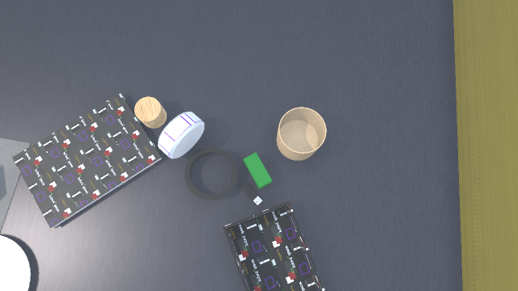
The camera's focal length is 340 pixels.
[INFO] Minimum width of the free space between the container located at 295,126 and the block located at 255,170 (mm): 43
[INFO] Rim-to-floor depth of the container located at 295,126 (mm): 64
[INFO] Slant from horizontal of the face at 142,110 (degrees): 0
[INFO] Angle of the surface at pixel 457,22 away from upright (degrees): 1
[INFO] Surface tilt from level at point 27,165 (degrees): 0
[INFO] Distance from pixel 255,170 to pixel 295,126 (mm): 120
